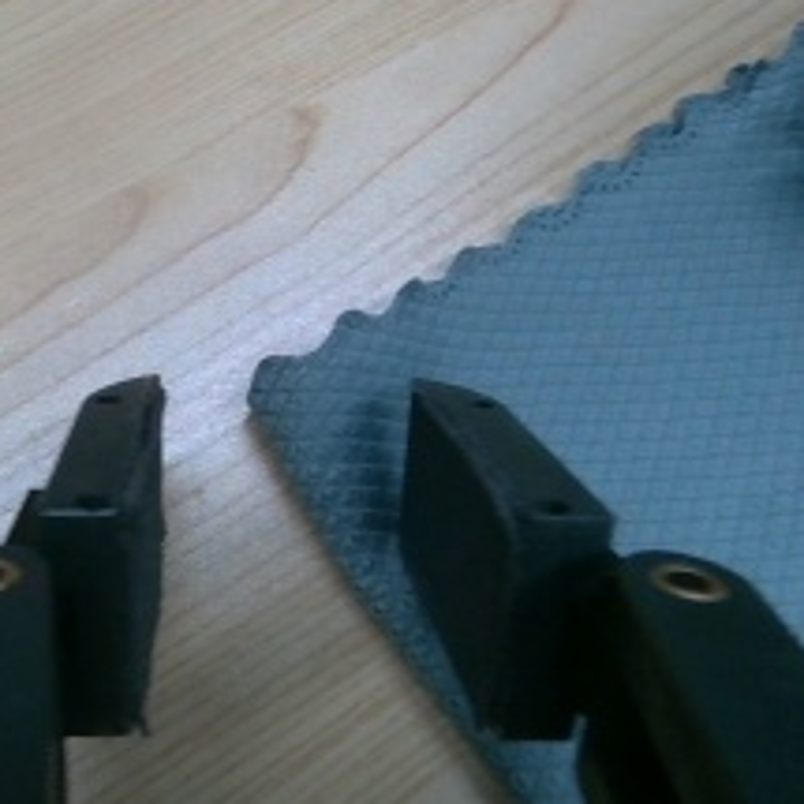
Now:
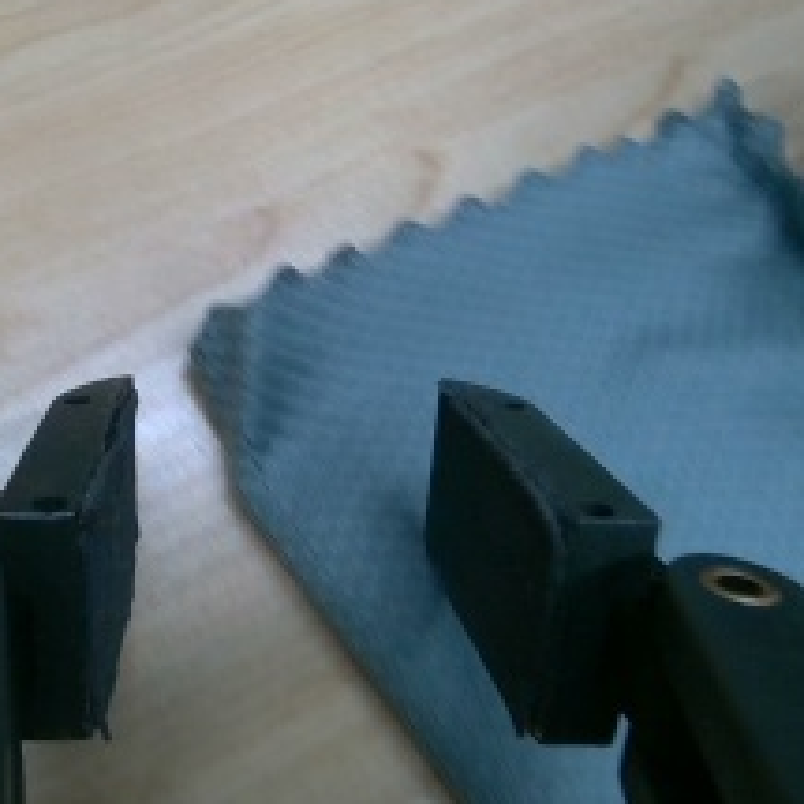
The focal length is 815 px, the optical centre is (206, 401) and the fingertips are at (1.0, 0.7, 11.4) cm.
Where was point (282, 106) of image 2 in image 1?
[152, 81]
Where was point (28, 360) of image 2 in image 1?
out of view
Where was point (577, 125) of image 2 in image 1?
[468, 60]
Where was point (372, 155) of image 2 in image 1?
[246, 119]
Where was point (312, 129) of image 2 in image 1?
[183, 100]
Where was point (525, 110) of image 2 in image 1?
[409, 51]
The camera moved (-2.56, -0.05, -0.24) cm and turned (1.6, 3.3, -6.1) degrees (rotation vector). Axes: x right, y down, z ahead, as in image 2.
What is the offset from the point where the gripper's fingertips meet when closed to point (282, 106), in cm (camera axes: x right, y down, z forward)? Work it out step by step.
In image 1: (152, 81)
Lens distortion: small
With the camera's turn undone = (152, 81) rotated by (-1.6, -3.3, 6.1) degrees = (139, 99)
Shift in x = 139 − 282 = -143 px
Pixels from centre = 139 − 206 = -67 px
Depth = (focal length × move right − pixels from centre × move ahead) ÷ shift = (815 × (-2.56) − (-67) × (-0.24)) ÷ (-143) = (-2086.4 − 16.08) ÷ (-143) = -2102.48 ÷ (-143) = 14.7 cm
Right of the camera = (x − centre x) × depth ÷ focal length = (282 − 206) × 14.7 ÷ 815 = 1.4 cm
Down from the camera = (y − centre y) × depth ÷ focal length = (106 − 401) × 14.7 ÷ 815 = -5.3 cm
From the fingertips = (right, down, depth) − fingertips = (1.4, -5.3, 14.7) − (1.0, 0.7, 11.4) = (0.4, -6.0, 3.3) cm
Between the fingers? no
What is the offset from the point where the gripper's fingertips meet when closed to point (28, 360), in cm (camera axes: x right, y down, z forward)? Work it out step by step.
In image 1: out of view, so can't triangulate
Estimated depth ≈ 11.9 cm
Right of the camera = (x − centre x) × depth ÷ focal length = (28 − 206) × 11.9 ÷ 815 = -2.6 cm
Down from the camera = (y − centre y) × depth ÷ focal length = (360 − 401) × 11.9 ÷ 815 = -0.6 cm
From the fingertips = (right, down, depth) − fingertips = (-2.6, -0.6, 11.9) − (1.0, 0.7, 11.4) = (-3.6, -1.3, 0.5) cm
Between the fingers? maybe
